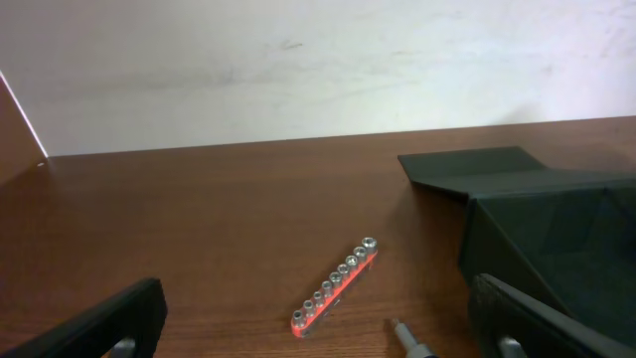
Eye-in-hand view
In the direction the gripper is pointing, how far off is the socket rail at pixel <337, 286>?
15.1 cm
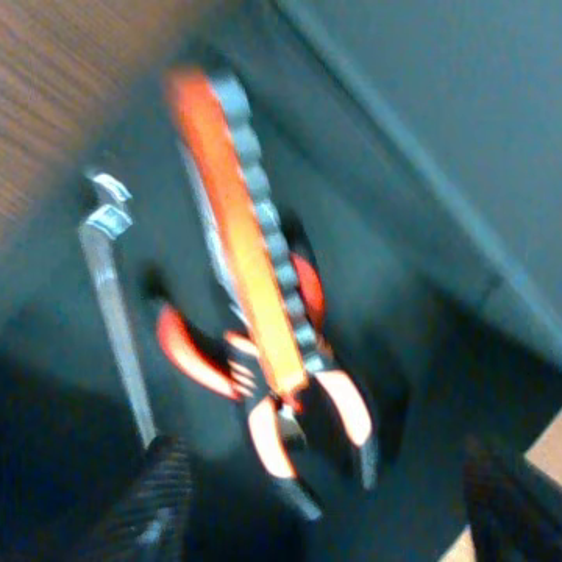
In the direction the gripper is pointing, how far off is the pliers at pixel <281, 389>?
8.4 cm
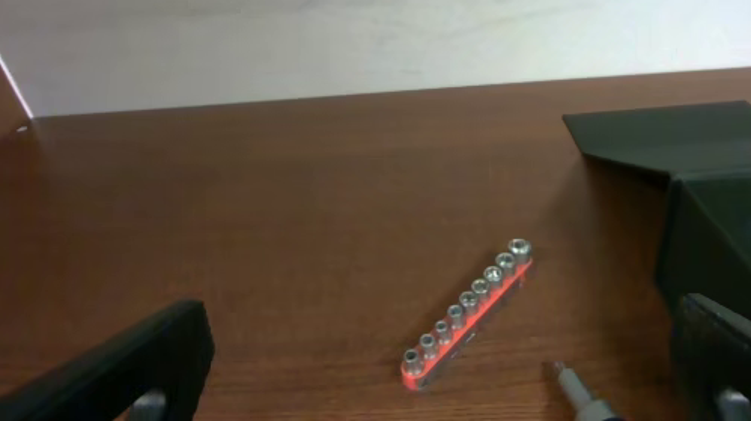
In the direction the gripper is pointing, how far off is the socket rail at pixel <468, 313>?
15.0 cm
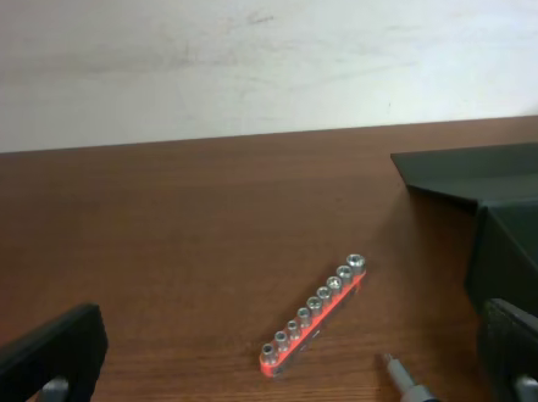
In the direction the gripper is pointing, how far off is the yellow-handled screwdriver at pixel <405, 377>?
9.8 cm
